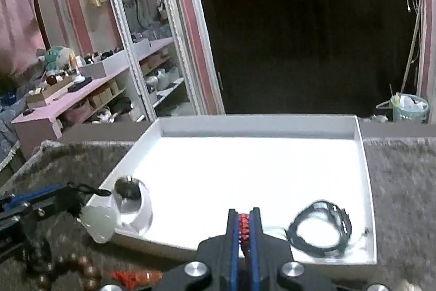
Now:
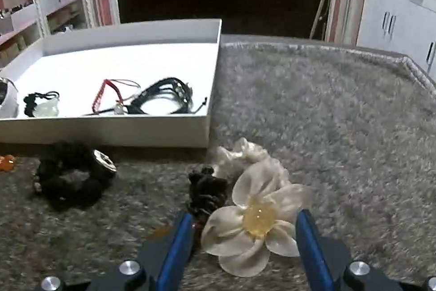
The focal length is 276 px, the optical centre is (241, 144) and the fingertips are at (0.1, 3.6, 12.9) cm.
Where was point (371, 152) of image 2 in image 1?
out of view
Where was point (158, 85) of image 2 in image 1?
[312, 206]
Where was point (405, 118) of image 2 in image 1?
out of view
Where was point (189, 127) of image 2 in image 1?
[359, 269]
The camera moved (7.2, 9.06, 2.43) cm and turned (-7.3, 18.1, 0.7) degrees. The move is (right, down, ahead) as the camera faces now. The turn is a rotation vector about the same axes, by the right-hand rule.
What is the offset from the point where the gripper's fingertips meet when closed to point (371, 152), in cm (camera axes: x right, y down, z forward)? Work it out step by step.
Same point in image 1: out of view, so can't triangulate
Estimated depth ≈ 22.9 cm
Right of the camera ≈ 11.7 cm
Down from the camera ≈ 0.8 cm
From the fingertips = (right, down, depth) - fingertips = (11.7, 0.8, 22.9) - (0.1, 3.6, 12.9) = (11.6, -2.8, 10.0) cm
Is that point where the fingertips would close? no
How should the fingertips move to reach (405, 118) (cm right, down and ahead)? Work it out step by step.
Same point in image 1: out of view, so can't triangulate
Estimated depth ≈ 27.2 cm
Right of the camera ≈ 18.6 cm
Down from the camera ≈ -2.9 cm
From the fingertips = (right, down, depth) - fingertips = (18.6, -2.9, 27.2) - (0.1, 3.6, 12.9) = (18.5, -6.5, 14.3) cm
Is that point where the fingertips would close? no
